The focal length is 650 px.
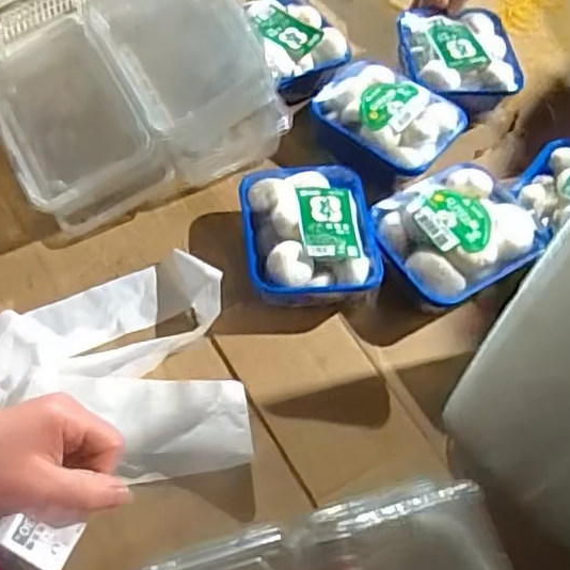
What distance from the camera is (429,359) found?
650 mm

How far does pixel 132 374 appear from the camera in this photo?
1.858 feet

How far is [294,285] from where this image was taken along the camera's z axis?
59.8 centimetres

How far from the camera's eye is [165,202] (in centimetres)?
69.9

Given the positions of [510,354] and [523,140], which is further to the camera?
[523,140]

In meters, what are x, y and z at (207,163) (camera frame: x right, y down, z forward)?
(-0.085, -0.130, 0.689)

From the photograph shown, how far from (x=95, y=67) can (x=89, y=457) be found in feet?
1.38

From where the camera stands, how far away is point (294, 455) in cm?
58.9

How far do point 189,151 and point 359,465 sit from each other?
346 mm

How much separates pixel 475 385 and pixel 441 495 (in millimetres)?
106

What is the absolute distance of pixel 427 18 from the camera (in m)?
0.83

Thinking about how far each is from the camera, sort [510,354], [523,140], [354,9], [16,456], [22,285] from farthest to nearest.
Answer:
[354,9] > [523,140] > [22,285] > [510,354] > [16,456]

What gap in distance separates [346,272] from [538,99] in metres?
0.39

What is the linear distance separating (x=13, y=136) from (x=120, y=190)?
12.4 centimetres

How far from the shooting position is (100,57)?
0.63m

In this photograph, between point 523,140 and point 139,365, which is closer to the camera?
point 139,365

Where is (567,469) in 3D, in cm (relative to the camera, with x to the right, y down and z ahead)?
(19.9, 13.1, 52.0)

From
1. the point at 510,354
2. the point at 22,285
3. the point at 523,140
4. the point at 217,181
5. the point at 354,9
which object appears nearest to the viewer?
the point at 510,354

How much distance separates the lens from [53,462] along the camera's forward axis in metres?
0.36

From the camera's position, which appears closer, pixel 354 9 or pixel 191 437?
pixel 191 437

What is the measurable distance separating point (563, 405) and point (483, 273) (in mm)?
164

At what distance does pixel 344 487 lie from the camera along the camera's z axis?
580 mm

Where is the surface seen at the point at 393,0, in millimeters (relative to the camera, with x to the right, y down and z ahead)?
(151, -412, 961)
